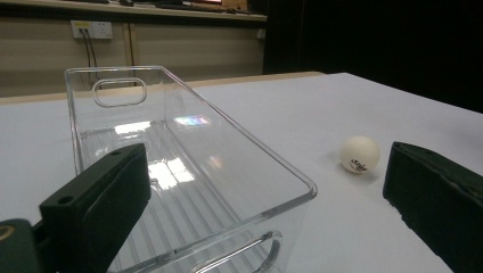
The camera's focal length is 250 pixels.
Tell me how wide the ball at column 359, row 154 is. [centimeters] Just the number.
4

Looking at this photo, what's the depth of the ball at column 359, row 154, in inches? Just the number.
10

